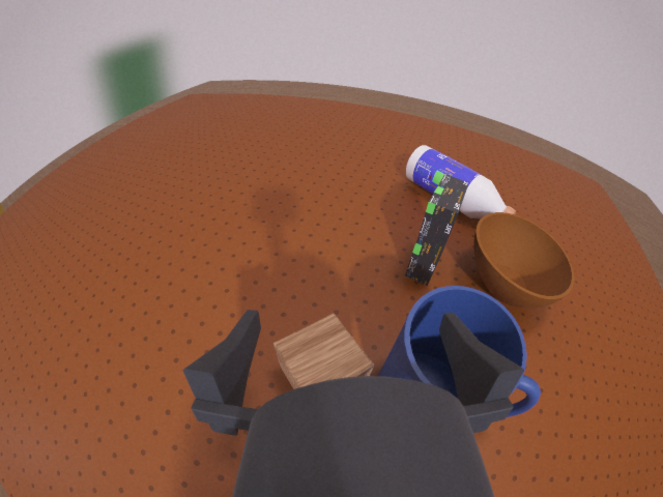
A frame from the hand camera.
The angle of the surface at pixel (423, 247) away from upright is 0 deg.
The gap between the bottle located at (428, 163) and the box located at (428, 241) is 8 cm.
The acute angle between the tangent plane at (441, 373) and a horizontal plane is 0 deg.
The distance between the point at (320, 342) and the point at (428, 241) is 14 cm.
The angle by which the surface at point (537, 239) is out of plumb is 20 deg.
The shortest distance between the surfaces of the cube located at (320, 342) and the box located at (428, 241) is 11 cm.
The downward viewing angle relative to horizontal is 45 deg.
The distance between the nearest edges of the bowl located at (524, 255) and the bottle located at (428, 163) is 2 cm.
